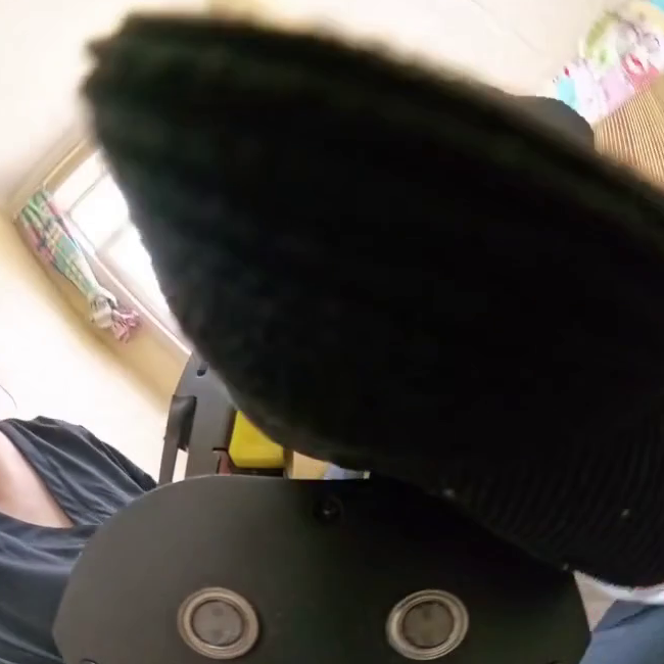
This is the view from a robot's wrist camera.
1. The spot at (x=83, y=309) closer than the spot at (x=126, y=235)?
yes
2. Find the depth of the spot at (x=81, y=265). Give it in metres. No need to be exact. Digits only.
1.5
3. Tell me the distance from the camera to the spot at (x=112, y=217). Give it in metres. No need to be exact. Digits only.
2.0
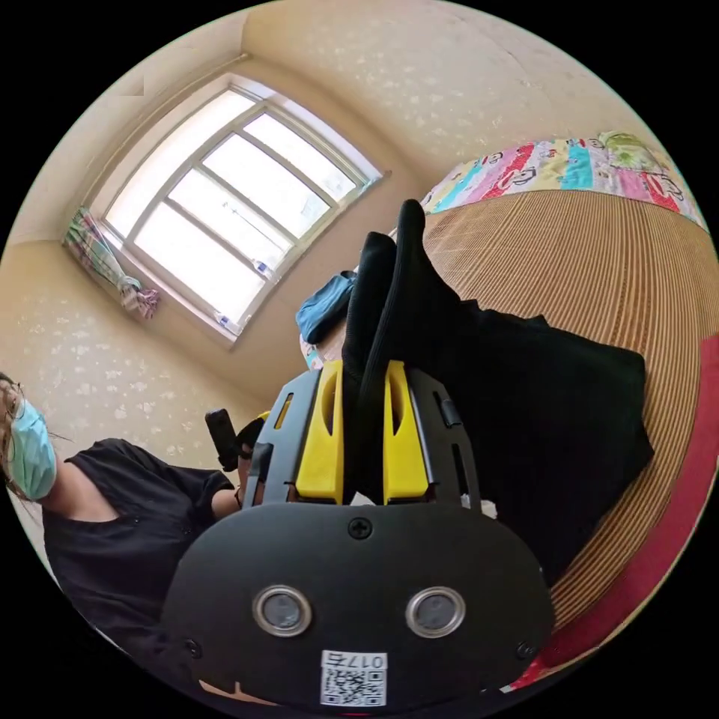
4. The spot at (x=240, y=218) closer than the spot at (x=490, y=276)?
no
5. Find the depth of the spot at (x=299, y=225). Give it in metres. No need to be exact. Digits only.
1.6
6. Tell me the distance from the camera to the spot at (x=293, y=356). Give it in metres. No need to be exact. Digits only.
1.8
